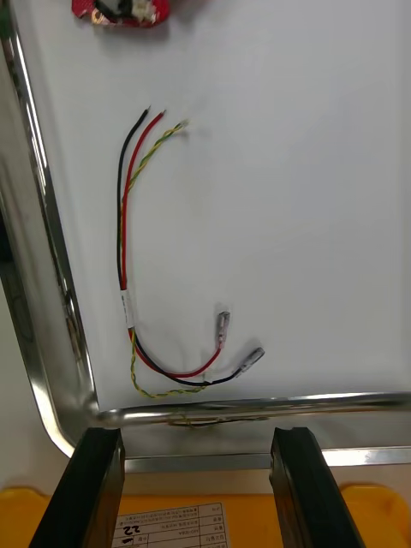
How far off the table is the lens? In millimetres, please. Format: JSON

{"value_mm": 183}

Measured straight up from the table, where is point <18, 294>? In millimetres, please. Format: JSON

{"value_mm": 28}

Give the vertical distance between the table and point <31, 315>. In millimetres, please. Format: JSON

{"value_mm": 27}

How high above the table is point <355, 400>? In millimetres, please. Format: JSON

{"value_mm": 0}

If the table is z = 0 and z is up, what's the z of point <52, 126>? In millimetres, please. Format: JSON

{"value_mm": 0}

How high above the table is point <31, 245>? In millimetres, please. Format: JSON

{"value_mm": 18}

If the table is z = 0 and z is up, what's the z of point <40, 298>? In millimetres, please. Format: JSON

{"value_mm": 19}

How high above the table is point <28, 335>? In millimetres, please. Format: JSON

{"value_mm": 29}

